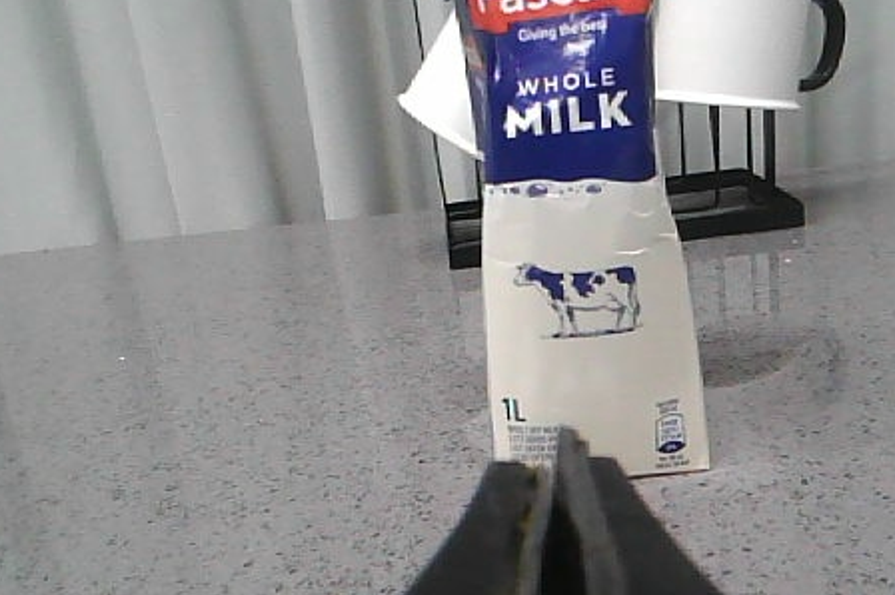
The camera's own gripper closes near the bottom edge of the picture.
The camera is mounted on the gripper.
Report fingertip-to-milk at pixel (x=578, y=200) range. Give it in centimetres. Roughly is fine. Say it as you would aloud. nineteen centimetres
